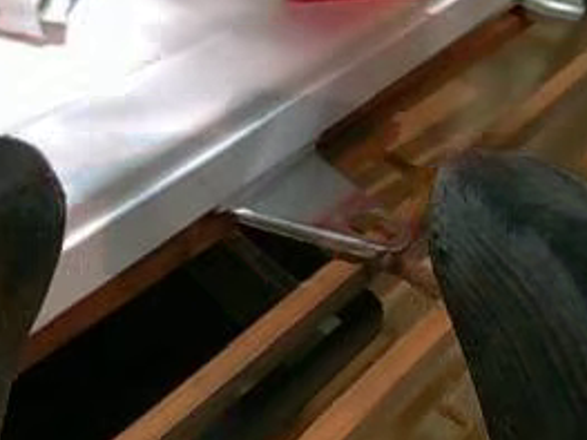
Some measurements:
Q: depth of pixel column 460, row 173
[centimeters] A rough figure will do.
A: 10 centimeters
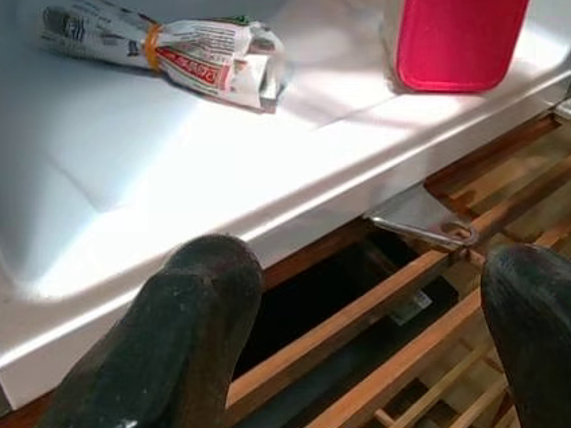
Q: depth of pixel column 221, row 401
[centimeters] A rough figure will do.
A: 9 centimeters
